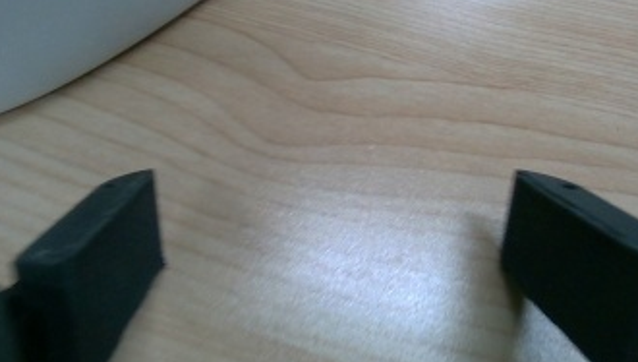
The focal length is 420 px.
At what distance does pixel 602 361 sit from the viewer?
6.9 cm

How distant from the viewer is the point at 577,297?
0.07 metres

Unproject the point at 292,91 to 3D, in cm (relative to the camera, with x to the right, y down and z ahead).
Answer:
(-0.8, -2.6, 12.4)

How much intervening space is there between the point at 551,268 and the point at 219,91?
94 mm

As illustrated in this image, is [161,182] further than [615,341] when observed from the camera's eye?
Yes

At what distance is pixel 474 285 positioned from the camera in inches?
3.99

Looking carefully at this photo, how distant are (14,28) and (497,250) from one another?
5.19 inches

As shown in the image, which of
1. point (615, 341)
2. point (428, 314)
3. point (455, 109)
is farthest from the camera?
point (455, 109)

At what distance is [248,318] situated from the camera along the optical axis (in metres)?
0.10

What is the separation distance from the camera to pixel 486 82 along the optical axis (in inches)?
5.07

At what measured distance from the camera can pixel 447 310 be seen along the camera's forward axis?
0.10 m

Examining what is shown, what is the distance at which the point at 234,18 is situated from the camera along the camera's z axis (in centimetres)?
13.6

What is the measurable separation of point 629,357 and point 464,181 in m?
0.06

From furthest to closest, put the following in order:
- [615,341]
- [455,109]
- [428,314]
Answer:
[455,109], [428,314], [615,341]

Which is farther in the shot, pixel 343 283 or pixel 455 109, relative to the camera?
pixel 455 109

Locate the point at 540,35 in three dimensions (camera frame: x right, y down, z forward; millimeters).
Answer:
(71, -47, 138)

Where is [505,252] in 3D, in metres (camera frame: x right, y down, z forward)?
(0.043, 0.017, 0.101)

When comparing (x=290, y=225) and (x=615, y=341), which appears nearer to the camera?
(x=615, y=341)

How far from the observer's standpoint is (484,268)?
0.10m

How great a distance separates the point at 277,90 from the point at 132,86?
4.4cm

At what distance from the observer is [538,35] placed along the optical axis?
0.14 m

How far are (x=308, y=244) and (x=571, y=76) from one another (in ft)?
0.32

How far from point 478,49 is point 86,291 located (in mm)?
127
